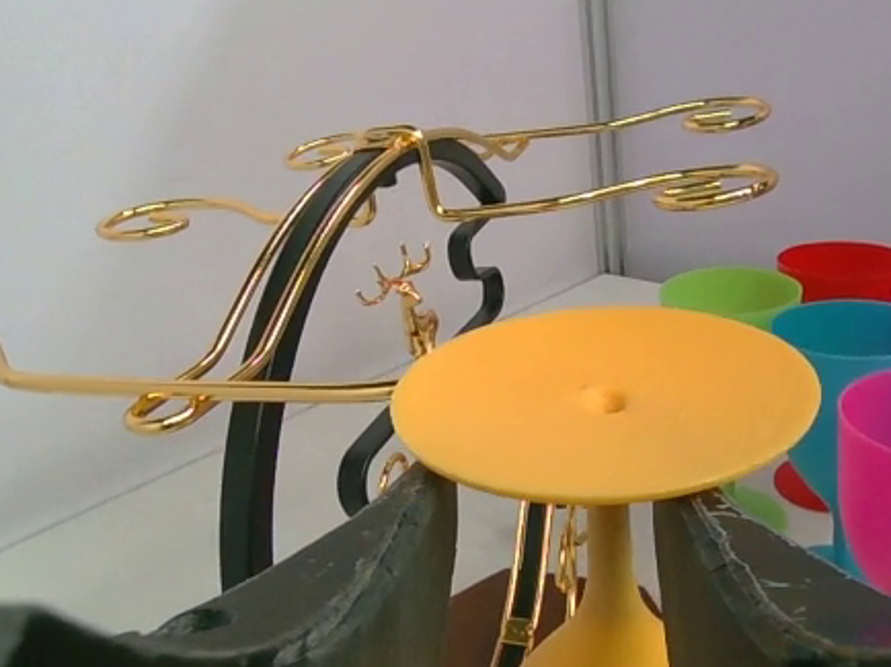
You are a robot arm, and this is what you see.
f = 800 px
Operator: How far is the red cup seen at (x=842, y=259) displaced sideways from the gripper fingers?
Robot: About 19.1 cm right.
Operator: The green cup seen at (x=752, y=296) - right of the hand or not?
Robot: yes
Operator: By how much should the gripper move forward to bring its tips level with the green cup seen at (x=752, y=296)?
Robot: Approx. 27.4 cm.
